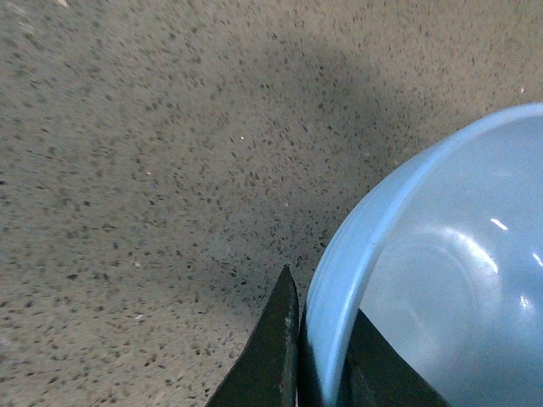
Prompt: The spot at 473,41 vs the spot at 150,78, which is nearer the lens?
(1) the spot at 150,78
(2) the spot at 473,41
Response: (1) the spot at 150,78

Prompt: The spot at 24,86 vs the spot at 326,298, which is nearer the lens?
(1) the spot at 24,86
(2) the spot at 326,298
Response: (2) the spot at 326,298

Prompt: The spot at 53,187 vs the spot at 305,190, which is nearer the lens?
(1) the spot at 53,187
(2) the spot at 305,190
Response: (1) the spot at 53,187

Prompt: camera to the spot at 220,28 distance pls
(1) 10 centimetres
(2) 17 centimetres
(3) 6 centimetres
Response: (2) 17 centimetres

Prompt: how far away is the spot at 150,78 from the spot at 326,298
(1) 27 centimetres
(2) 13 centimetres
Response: (2) 13 centimetres

